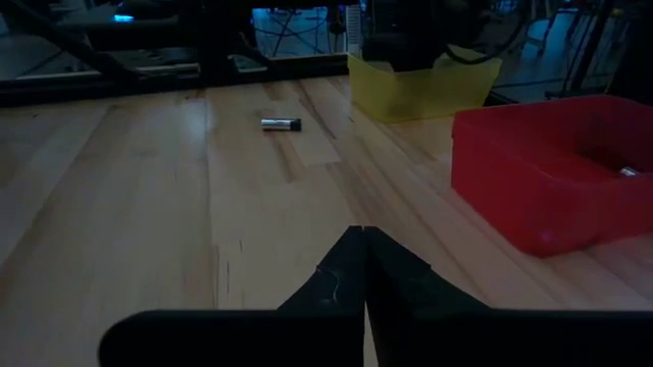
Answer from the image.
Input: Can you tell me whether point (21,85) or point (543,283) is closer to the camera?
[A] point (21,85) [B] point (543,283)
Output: [B]
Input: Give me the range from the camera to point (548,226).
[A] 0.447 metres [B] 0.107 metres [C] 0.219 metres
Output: [C]
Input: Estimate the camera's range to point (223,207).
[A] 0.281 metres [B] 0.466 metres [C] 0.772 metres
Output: [A]
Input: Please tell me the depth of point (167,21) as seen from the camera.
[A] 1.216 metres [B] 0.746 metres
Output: [B]
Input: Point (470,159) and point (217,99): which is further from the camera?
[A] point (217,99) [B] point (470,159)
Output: [A]
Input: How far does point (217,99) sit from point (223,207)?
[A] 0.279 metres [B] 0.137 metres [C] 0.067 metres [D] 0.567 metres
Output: [A]
